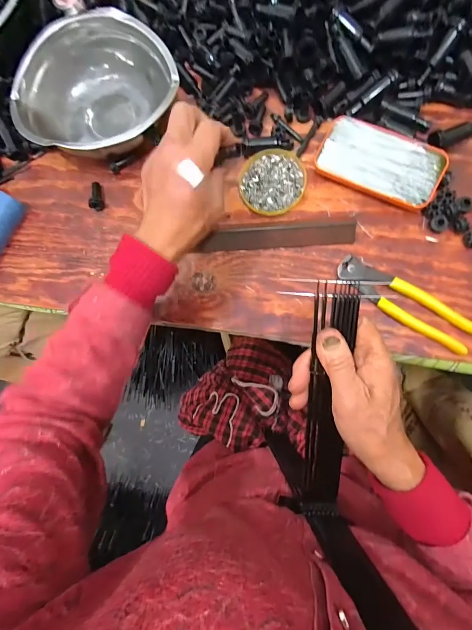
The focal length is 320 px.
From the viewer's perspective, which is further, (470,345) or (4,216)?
(4,216)

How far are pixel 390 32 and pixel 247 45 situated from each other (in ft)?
0.570

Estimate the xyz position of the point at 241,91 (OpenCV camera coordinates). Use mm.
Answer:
(9, -302, 449)

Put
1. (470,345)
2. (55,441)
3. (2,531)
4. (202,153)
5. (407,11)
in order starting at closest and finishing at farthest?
(2,531), (55,441), (202,153), (470,345), (407,11)

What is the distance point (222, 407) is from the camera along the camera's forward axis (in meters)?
0.524

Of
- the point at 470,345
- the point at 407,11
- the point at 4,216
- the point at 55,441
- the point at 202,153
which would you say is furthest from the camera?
the point at 4,216

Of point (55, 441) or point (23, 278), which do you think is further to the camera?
point (23, 278)

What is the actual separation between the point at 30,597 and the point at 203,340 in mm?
855

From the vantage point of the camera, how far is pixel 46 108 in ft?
1.564

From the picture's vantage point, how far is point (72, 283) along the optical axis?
1.462ft

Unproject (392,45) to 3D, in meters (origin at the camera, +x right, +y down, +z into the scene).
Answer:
(0.188, -0.322, 0.389)

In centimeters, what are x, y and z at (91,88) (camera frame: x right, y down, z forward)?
(-20.8, -32.7, 49.0)

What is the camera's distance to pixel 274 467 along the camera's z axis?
41.3 cm

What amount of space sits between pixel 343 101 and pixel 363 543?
0.496 m

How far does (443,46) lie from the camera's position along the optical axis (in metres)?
0.381

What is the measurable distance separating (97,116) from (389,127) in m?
0.407

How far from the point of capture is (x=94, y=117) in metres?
0.494

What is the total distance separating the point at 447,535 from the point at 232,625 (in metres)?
0.191

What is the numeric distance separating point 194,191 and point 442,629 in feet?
1.202

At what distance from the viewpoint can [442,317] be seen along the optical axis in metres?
0.352

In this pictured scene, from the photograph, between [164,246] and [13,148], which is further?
[13,148]

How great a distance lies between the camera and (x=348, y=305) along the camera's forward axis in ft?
0.876

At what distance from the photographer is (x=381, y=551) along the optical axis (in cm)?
25.8
